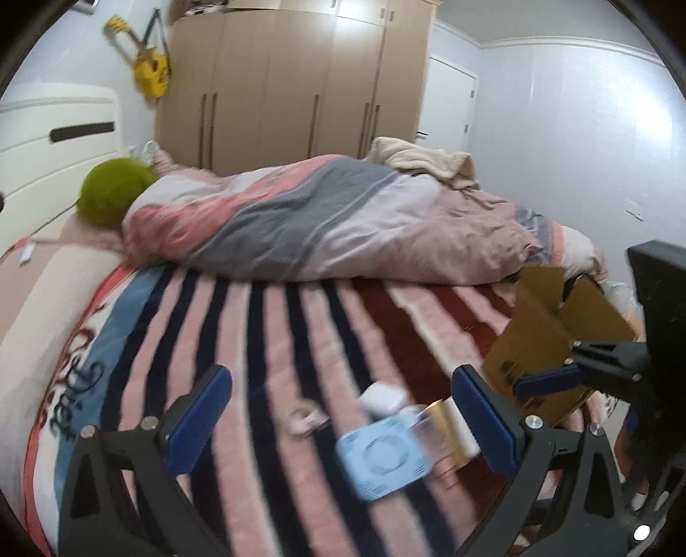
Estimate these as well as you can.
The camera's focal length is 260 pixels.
The depth of the beige wardrobe at pixel (291,85) is 145 centimetres.
The range from the camera to the surface at (165,294) is 41 centimetres.
The range from the camera to the small white case at pixel (383,398) is 29 centimetres.
From the lens, the surface at (441,480) is about 21 centimetres away.
The open cardboard box at pixel (544,334) lies at roughly 22 centimetres from the camera.
